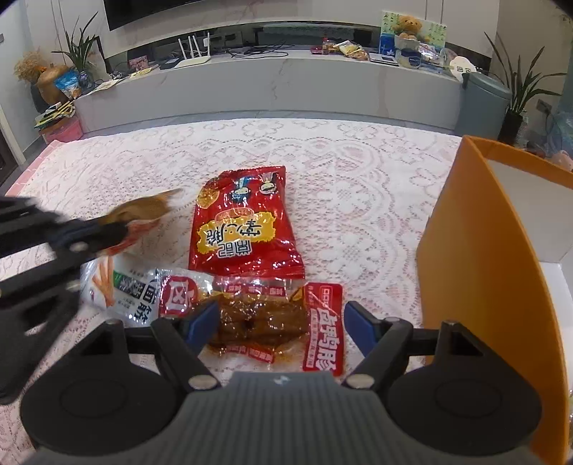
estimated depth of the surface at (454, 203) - 5.6 inches
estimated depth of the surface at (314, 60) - 42.5 inches
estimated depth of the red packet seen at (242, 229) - 8.1 inches
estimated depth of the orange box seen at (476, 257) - 4.4 inches
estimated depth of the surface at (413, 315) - 7.0 inches
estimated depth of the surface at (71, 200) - 11.7 inches
